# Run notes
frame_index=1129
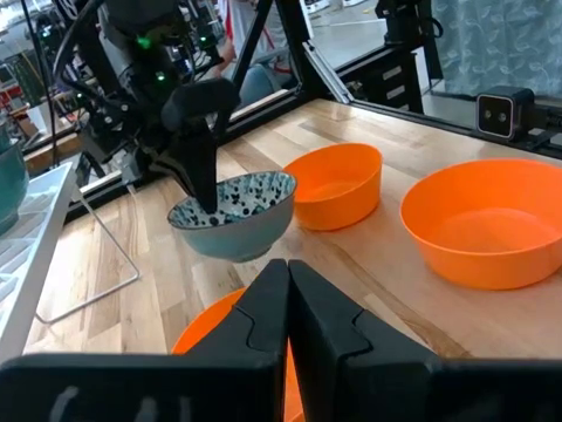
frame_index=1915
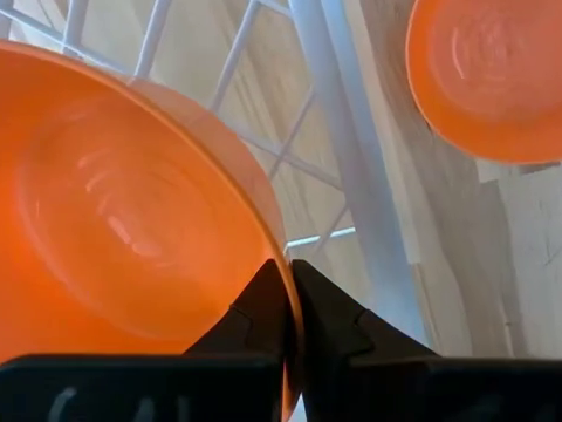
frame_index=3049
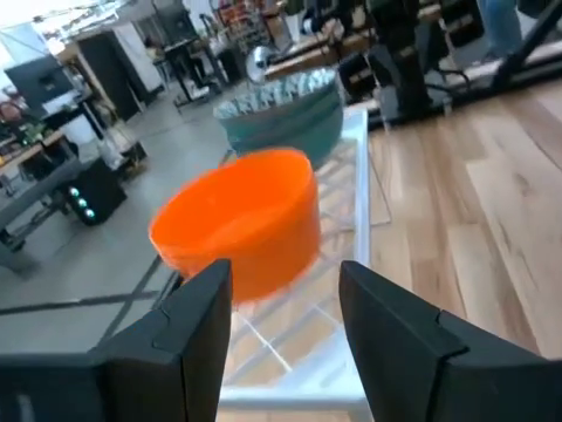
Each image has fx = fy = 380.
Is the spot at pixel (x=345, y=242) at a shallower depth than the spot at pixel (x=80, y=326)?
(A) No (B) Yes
B
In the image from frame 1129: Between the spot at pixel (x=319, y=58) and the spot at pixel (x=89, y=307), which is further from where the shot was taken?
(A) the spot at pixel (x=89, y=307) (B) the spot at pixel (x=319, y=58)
B
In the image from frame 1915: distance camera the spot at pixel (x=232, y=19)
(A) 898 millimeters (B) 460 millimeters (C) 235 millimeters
C
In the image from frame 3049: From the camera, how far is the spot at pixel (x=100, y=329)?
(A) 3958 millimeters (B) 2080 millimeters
B
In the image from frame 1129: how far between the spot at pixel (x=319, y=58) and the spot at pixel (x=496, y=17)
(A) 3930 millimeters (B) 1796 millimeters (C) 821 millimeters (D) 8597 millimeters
B
